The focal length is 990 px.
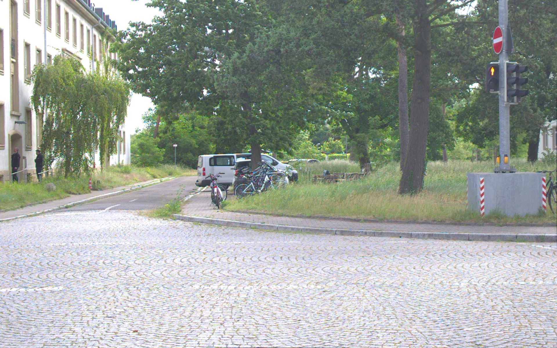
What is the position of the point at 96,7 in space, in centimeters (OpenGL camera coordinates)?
(-1253, 1126, -6918)

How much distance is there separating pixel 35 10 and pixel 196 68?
1389cm

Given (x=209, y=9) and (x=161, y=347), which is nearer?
(x=161, y=347)

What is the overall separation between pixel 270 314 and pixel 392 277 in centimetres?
312

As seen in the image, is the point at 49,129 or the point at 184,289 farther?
the point at 49,129

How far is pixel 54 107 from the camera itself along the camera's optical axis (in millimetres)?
56811

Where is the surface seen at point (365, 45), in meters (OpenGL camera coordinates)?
(2.27, 3.17, -25.22)

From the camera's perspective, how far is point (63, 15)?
60.0 m

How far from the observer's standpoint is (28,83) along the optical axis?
5028cm

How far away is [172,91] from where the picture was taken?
3987 centimetres

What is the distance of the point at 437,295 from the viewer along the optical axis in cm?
1092

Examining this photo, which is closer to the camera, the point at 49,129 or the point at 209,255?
the point at 209,255

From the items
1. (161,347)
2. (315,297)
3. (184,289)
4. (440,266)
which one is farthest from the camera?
(440,266)

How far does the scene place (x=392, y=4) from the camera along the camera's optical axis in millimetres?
24063

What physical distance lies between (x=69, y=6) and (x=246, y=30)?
25558 mm

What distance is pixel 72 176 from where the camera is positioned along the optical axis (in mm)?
47113

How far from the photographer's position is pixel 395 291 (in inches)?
443

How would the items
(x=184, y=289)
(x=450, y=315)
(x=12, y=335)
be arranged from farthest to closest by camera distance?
(x=184, y=289), (x=450, y=315), (x=12, y=335)

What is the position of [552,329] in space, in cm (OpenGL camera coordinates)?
(245, -140, -881)

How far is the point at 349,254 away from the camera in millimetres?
15096

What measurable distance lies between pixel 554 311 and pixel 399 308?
151cm

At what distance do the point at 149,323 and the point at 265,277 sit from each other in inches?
132

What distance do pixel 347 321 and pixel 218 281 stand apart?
10.4 feet
